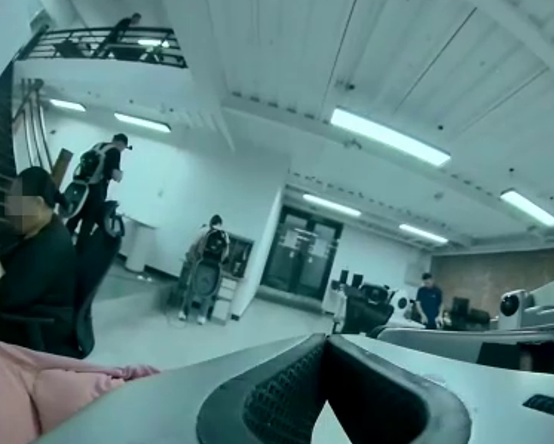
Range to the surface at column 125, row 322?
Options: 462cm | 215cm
215cm
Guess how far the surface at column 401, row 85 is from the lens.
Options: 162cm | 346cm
162cm
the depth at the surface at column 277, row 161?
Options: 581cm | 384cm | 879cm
384cm
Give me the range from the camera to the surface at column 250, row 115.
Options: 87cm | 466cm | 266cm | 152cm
266cm
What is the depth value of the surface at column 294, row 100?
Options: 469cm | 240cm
240cm
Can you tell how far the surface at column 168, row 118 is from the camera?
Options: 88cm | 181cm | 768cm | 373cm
373cm
